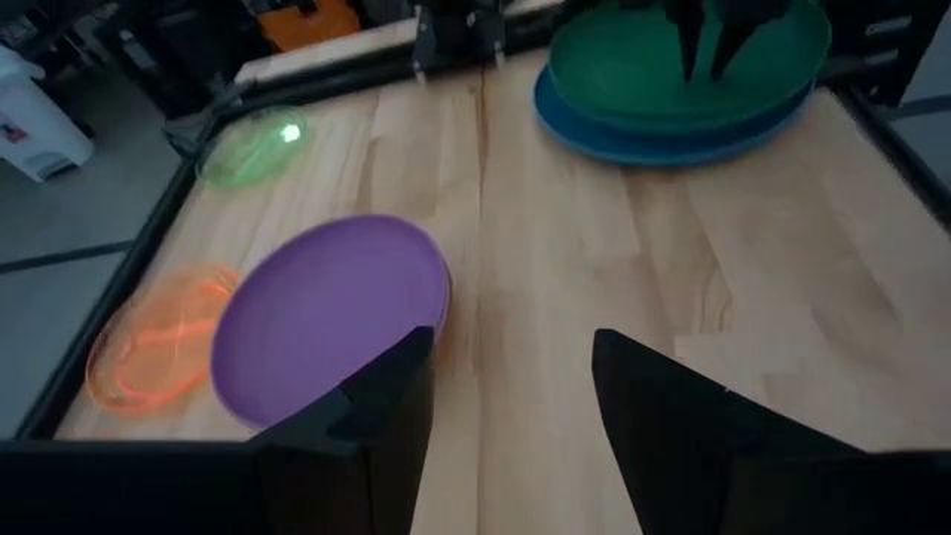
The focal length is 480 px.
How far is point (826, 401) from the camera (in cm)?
28.6
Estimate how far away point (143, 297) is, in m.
0.504
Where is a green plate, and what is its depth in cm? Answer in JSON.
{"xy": [615, 49], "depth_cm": 50.2}
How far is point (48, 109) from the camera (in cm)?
292.4
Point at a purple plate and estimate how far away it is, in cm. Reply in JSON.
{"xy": [348, 287], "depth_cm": 41.4}
